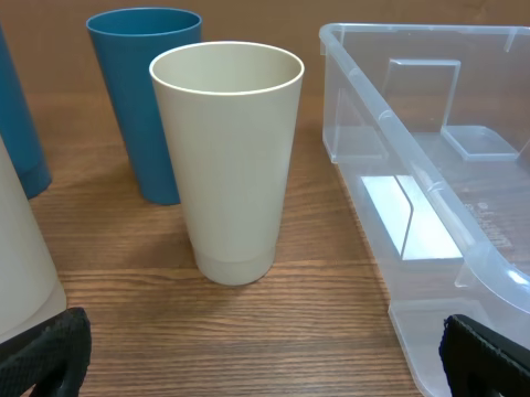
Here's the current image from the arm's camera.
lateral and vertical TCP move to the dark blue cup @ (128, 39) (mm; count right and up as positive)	(-100, 63)
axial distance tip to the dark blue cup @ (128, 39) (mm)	208
